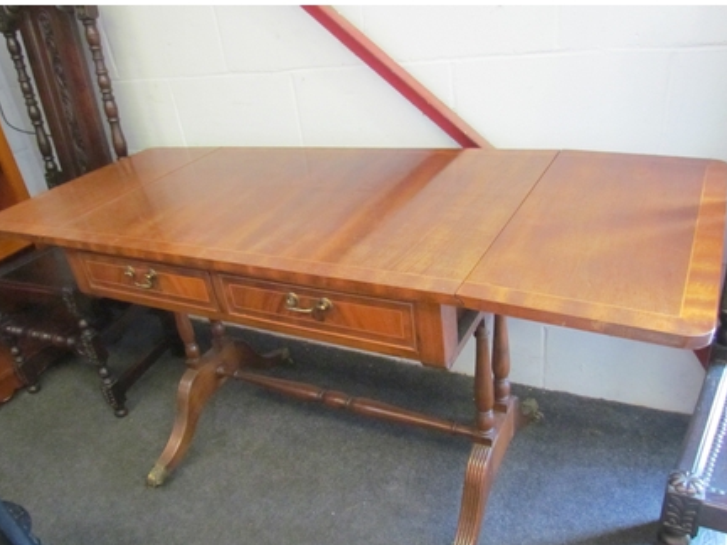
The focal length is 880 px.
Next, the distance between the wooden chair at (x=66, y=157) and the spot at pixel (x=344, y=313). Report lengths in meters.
around 1.160 meters
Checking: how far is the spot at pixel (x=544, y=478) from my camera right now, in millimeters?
around 1918 millimeters
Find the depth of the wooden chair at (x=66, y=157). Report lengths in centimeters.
around 231.4 centimeters
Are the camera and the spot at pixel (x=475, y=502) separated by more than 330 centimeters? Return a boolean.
false
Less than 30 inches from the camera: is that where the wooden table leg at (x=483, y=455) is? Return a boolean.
false
